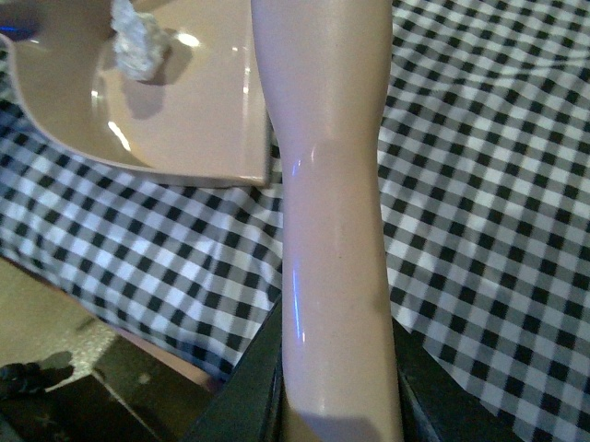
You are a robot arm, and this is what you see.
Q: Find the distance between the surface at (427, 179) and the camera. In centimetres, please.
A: Around 26.6 centimetres.
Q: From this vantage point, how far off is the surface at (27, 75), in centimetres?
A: Around 25.8 centimetres.
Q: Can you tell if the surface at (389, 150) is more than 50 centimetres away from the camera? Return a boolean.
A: False
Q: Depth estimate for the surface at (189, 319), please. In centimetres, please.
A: Around 23.7 centimetres.
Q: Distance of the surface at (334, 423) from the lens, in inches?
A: Around 2.6 inches.
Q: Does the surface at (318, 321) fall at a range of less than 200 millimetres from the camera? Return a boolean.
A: True
